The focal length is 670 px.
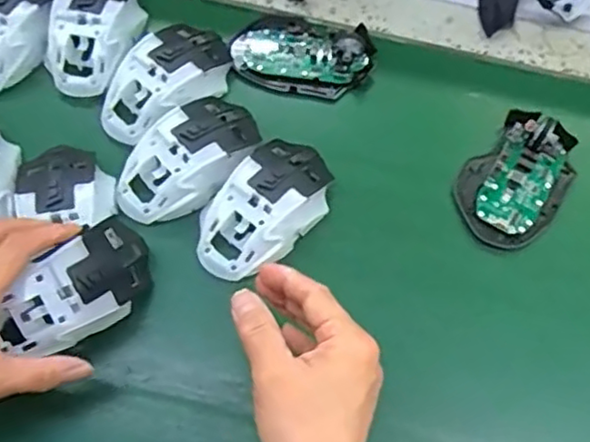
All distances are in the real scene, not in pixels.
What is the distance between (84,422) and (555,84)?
44.8cm

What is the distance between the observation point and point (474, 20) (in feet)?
1.902

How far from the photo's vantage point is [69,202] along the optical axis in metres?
0.451

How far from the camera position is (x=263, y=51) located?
547mm

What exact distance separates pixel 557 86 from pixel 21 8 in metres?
0.439

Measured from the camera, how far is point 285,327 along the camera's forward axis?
1.386 feet

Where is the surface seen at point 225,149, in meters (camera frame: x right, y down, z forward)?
(-0.051, -0.052, 0.481)

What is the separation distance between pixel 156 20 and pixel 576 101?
0.354 m

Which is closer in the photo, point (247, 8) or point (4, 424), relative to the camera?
point (4, 424)

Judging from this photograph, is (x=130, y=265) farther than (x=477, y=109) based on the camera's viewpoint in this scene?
No

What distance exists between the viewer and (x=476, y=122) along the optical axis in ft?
1.719

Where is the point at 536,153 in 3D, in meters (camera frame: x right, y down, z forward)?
(0.186, -0.052, 0.510)

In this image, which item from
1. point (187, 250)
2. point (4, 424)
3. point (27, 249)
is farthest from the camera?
point (187, 250)

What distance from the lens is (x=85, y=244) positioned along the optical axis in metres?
0.413

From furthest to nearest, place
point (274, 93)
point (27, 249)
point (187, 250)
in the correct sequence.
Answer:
point (274, 93), point (187, 250), point (27, 249)

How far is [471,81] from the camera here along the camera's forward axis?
21.57 inches

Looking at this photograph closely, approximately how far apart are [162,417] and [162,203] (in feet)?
0.481

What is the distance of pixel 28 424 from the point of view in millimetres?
430

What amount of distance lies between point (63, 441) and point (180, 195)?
179 millimetres

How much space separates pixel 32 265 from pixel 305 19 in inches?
12.39

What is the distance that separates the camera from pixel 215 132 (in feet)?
1.581

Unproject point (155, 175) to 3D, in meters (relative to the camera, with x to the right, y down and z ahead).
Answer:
(-0.100, -0.032, 0.475)
